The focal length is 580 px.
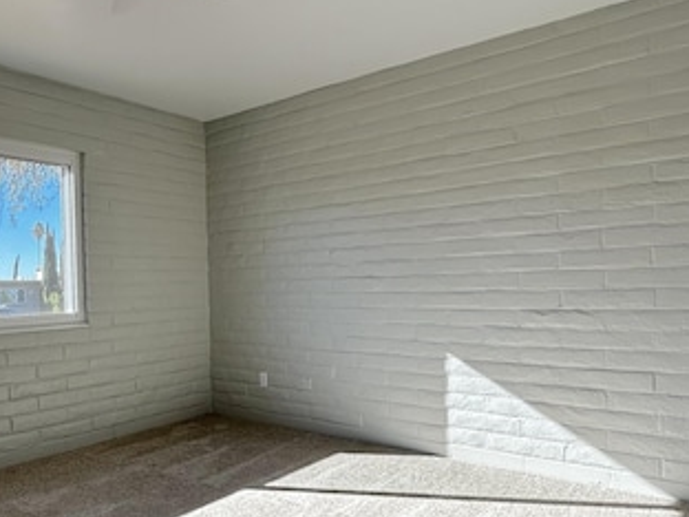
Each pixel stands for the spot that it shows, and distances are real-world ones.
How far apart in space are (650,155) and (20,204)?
3718 mm

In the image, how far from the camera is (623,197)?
3.55 metres

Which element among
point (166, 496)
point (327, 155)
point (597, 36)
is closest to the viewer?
point (166, 496)

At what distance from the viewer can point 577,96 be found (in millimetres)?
3682

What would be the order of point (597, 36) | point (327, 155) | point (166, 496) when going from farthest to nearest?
point (327, 155) > point (597, 36) > point (166, 496)

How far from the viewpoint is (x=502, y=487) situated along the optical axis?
3.48 meters

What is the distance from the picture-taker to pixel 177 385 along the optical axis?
15.4 feet

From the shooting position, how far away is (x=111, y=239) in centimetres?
418

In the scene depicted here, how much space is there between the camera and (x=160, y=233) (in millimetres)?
4612

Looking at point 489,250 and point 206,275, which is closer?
point 489,250

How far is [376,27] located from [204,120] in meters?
2.04

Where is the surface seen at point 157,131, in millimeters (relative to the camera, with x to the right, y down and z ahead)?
(-1562, -1045, 4630)

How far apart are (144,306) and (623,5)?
3.54 metres

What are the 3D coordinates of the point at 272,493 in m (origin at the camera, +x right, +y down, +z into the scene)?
(-0.42, 1.31, 3.17)

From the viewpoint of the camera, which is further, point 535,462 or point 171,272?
point 171,272

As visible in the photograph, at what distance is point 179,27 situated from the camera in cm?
324

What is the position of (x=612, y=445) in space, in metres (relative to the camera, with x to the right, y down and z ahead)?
(1.37, 1.02, 3.54)

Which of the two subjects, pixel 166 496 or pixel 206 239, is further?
pixel 206 239

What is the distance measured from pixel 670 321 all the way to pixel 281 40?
8.48ft

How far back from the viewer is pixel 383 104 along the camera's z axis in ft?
14.0

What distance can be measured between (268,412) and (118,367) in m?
1.29

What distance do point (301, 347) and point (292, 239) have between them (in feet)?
2.79

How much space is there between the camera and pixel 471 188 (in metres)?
3.96
